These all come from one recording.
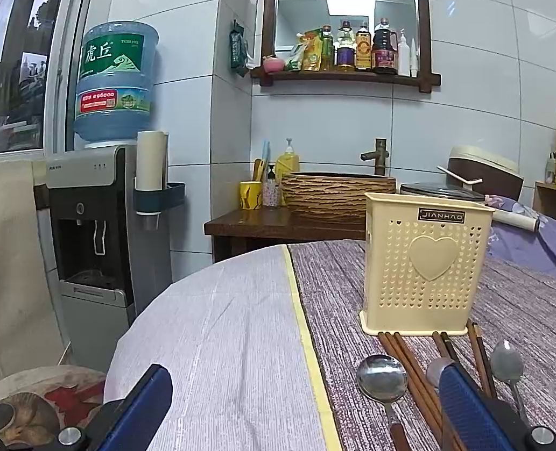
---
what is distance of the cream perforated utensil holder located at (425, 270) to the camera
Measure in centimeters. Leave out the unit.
32.5
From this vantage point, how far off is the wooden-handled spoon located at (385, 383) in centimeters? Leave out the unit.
23.9
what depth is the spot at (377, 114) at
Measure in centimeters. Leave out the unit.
126.8
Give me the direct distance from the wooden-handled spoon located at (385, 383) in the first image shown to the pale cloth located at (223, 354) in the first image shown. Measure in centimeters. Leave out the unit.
16.3
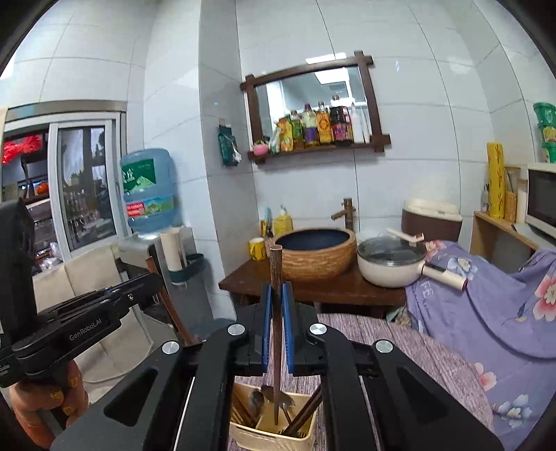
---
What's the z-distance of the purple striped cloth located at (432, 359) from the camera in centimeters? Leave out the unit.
33.8
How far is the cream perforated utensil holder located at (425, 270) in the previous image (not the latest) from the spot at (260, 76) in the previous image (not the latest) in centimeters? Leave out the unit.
119.4
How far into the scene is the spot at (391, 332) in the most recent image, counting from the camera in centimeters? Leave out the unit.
47.2
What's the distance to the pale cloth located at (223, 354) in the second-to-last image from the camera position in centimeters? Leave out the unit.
31.5
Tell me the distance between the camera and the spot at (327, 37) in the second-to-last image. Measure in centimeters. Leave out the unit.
117.6
